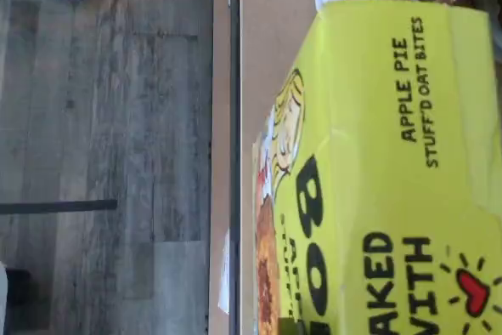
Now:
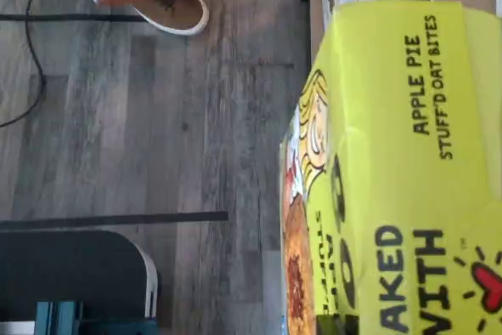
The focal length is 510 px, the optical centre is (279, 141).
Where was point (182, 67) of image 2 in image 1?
[68, 36]
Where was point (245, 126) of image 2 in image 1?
[141, 104]
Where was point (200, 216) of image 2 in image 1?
[85, 205]
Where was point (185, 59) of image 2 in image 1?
[73, 27]
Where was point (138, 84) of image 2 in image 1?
[17, 55]
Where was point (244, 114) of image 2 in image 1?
[139, 91]
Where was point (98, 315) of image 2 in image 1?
out of view
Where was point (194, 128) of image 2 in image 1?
[81, 106]
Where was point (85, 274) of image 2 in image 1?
out of view
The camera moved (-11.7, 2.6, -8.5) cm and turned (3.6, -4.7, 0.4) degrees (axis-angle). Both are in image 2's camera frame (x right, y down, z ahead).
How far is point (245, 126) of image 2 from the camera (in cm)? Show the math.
Match in image 1: (141, 104)
Lens distortion: small
Without the rotation = (141, 104) rotated by (-3.6, 4.7, -0.4) degrees = (185, 137)
Disparity in x = 185 - 245 = -60 px
Pixels from centre = 185 - 279 = -94 px
Depth = (focal length * move right - pixels from centre * move ahead) / disparity = (510 * (-11.7) - (-94) * (-8.5)) / (-60) = (-5967 - 799) / (-60) = -6766 / (-60) = 112.8 cm
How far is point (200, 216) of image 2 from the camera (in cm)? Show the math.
Match in image 1: (85, 205)
Lens distortion: small
Without the rotation = (85, 205) rotated by (-3.6, 4.7, -0.4) degrees = (130, 237)
Disparity in x = 130 - 200 = -70 px
Pixels from centre = 130 - 279 = -149 px
Depth = (focal length * move right - pixels from centre * move ahead) / disparity = (510 * (-11.7) - (-149) * (-8.5)) / (-70) = (-5967 - 1266.5) / (-70) = -7233.5 / (-70) = 103.3 cm
